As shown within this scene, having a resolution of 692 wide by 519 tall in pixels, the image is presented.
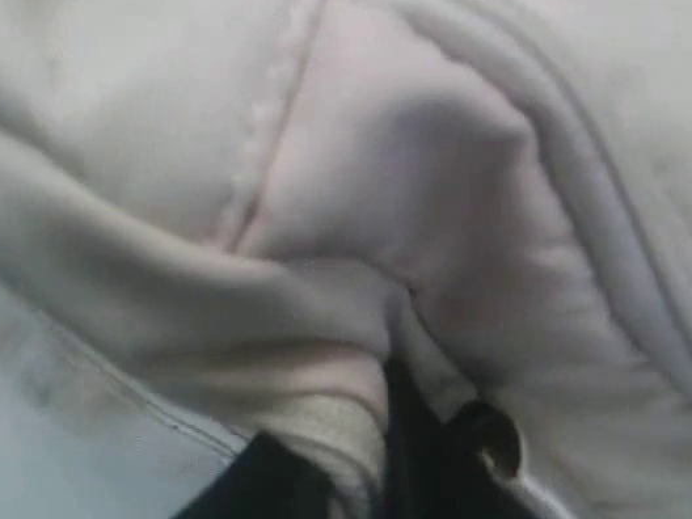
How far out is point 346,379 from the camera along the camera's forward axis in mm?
98

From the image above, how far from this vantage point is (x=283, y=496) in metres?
0.075

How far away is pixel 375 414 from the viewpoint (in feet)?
0.312

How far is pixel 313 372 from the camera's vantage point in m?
0.098

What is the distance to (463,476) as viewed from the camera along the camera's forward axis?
0.079 metres

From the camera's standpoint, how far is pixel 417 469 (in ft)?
0.269

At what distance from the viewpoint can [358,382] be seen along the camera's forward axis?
3.87 inches

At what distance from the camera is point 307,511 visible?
72mm

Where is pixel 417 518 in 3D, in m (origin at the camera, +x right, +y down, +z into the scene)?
(0.008, 0.028, 0.071)

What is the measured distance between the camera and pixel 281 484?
3.05 inches
